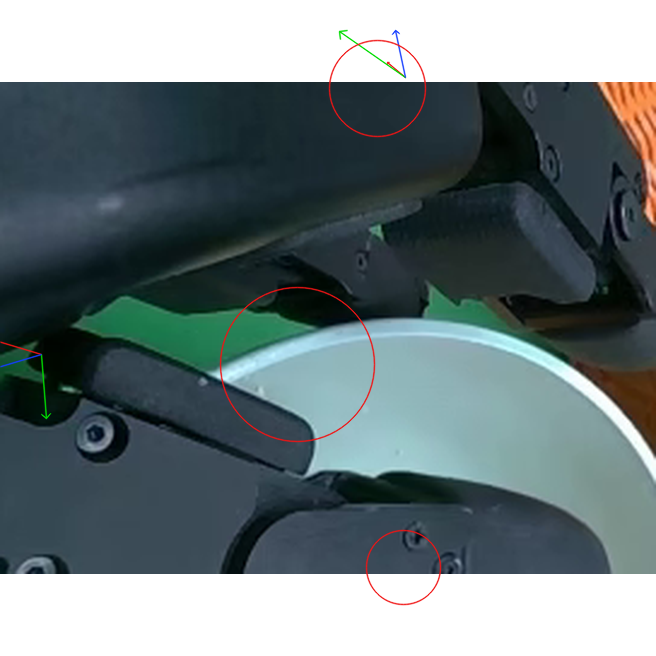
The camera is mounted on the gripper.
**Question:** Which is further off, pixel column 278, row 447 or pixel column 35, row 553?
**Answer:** pixel column 278, row 447

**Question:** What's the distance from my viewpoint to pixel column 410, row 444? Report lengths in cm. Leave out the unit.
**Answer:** 23.2

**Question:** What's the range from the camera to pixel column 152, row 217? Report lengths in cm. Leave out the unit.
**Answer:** 7.8

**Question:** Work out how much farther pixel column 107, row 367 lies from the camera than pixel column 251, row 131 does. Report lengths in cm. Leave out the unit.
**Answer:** 2.2

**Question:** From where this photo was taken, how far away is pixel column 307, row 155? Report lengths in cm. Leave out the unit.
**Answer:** 8.4

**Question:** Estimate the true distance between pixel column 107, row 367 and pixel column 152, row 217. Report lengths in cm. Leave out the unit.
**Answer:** 3.1

